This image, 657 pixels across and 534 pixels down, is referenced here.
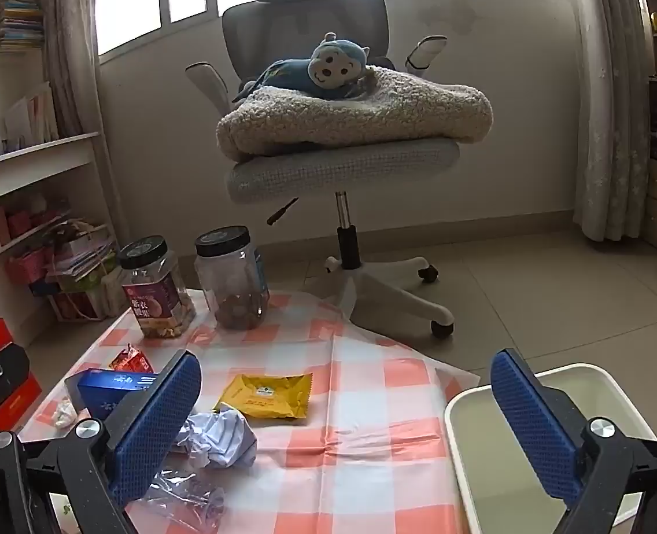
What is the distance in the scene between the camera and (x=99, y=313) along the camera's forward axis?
4.200ft

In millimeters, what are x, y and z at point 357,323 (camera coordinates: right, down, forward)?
(83, 161, 1017)

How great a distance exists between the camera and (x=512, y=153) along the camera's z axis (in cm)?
127.5

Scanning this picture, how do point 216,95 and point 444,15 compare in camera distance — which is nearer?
point 216,95

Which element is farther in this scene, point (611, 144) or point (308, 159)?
point (611, 144)

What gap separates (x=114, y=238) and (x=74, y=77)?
75.5 cm

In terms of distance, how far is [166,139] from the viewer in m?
1.322

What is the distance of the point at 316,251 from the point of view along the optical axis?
1498mm

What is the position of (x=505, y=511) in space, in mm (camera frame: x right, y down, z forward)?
(256, 370, 392)

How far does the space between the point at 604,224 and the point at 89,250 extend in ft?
6.745

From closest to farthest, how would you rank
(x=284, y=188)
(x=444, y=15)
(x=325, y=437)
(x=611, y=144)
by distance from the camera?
(x=325, y=437) < (x=284, y=188) < (x=611, y=144) < (x=444, y=15)

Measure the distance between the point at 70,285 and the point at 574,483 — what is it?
1.590 meters

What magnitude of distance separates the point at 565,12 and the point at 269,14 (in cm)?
123.5

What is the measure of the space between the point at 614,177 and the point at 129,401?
4.890 feet

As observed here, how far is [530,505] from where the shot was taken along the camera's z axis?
384 mm

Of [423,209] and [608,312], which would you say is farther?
[423,209]

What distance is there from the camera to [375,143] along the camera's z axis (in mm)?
633

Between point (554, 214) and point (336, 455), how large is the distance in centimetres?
146.5

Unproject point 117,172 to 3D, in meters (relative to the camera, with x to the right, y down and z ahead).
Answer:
(-0.965, -0.418, 1.374)

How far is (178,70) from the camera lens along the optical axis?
1211 millimetres

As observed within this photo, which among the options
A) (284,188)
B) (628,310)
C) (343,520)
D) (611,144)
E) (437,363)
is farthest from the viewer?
(611,144)

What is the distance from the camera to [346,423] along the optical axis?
14.89 inches

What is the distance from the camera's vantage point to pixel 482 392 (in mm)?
377
